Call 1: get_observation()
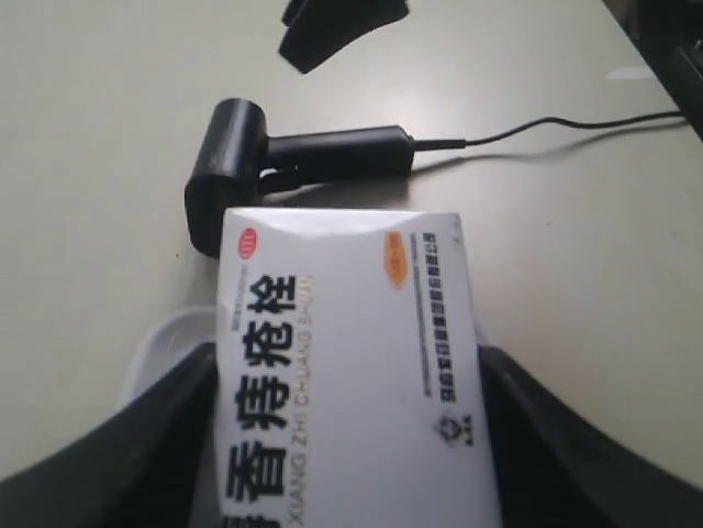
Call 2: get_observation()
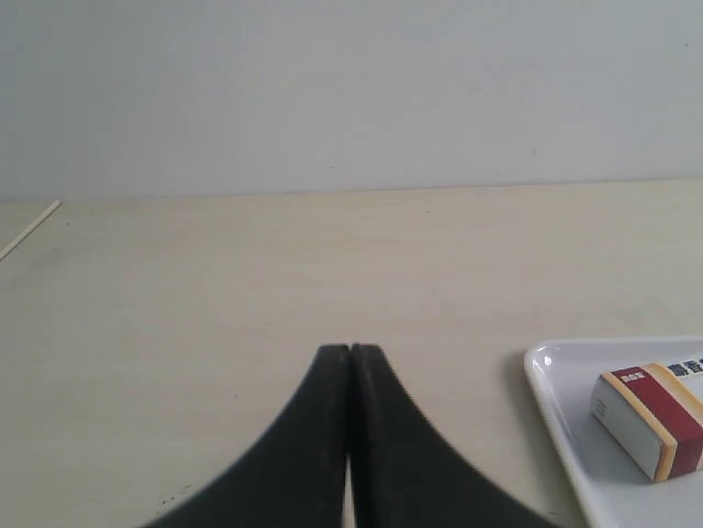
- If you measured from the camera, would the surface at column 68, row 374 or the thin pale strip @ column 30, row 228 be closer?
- the surface at column 68, row 374
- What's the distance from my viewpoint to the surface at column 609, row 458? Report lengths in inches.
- 12.8 inches
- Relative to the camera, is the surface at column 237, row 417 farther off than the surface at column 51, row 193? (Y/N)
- N
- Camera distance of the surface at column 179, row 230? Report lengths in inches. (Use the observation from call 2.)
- 23.9 inches
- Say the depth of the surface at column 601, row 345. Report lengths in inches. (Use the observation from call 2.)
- 15.9 inches
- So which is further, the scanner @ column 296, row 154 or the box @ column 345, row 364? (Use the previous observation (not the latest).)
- the scanner
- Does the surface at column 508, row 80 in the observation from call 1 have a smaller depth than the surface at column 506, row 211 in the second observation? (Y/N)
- Y
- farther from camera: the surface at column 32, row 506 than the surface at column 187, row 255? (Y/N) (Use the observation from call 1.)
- N
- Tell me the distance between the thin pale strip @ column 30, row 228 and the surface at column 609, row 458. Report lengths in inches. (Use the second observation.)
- 24.2 inches
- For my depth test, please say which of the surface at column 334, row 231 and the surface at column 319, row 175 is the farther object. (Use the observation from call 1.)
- the surface at column 319, row 175
